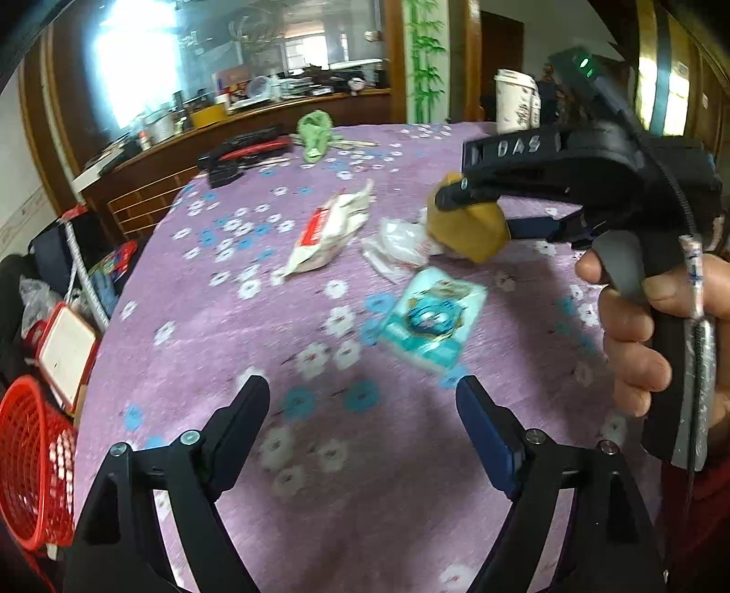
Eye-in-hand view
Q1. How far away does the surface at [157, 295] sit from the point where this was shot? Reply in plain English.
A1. The camera is 23.8 cm from the surface at [157, 295].

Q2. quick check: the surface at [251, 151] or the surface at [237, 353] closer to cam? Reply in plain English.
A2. That's the surface at [237, 353].

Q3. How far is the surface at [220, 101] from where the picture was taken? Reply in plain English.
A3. Its depth is about 62.2 cm.

